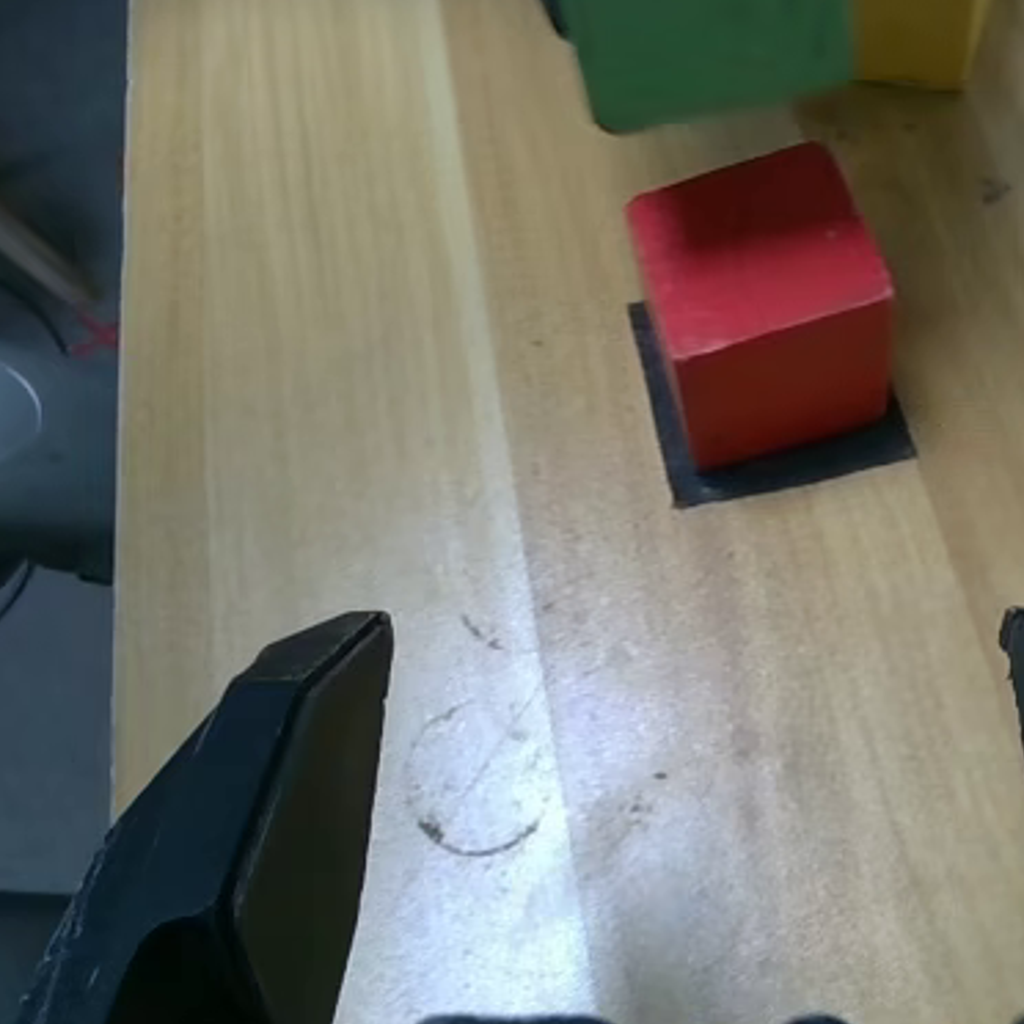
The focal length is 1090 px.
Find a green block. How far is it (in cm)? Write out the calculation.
Position in the image: (689, 31)
Endpoints: (573, 39), (851, 39)
Apparent size = 851 - 573 = 278 px
Physical size ≈ 4.1 cm
Distance from the camera = focal length × physical size / apparent size = 1090 × 4.1 / 278 = 16.1 cm
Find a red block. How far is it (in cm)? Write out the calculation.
Position in the image: (769, 290)
Endpoints: (732, 165), (812, 437)
Apparent size = √((812 - 732)² + (437 - 165)²) = 284 px
Physical size ≈ 5.3 cm
Distance from the camera = focal length × physical size / apparent size = 1090 × 5.3 / 284 = 20.3 cm
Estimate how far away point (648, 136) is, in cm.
25.8
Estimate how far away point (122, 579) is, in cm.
23.3
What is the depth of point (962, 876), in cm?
17.9
